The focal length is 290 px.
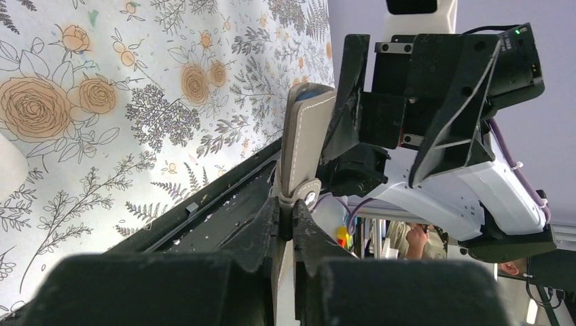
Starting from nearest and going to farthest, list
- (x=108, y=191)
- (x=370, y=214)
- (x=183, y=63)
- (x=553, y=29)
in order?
1. (x=108, y=191)
2. (x=183, y=63)
3. (x=553, y=29)
4. (x=370, y=214)

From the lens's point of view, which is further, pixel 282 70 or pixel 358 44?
pixel 282 70

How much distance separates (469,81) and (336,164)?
274 mm

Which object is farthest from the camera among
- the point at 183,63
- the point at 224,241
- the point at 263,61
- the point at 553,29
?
the point at 553,29

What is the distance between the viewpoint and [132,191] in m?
0.25

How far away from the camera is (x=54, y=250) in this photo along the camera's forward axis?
19.6 centimetres

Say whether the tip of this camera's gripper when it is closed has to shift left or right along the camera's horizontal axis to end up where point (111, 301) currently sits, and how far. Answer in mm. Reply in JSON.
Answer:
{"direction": "left", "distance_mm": 17}

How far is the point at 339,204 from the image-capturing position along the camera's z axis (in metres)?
0.81

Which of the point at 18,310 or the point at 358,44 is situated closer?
the point at 18,310

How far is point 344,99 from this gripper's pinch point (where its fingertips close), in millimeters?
131

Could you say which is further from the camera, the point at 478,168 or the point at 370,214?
the point at 370,214

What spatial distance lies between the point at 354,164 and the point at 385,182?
0.06m

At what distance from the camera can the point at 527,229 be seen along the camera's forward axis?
1.388 ft

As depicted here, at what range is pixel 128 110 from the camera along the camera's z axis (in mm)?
241

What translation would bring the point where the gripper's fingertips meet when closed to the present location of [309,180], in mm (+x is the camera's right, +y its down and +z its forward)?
(13, -11, 2)

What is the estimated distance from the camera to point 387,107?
265 mm

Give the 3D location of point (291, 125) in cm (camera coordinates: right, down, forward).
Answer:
(0.1, -1.7, 12.2)

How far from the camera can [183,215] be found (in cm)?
30.4

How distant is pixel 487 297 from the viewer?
0.03 metres

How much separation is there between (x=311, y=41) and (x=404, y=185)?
1.125 ft

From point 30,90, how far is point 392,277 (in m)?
0.24

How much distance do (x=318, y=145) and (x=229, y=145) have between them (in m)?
0.23

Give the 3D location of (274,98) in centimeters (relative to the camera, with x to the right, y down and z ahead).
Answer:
(-2.3, -10.6, 46.2)

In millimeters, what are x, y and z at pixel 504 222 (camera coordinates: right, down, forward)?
(319, 83, 428)

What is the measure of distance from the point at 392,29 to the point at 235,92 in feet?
0.65

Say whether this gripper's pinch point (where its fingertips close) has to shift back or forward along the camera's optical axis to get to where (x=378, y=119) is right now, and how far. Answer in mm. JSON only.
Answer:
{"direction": "forward", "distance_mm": 124}

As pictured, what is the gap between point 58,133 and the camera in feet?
0.64
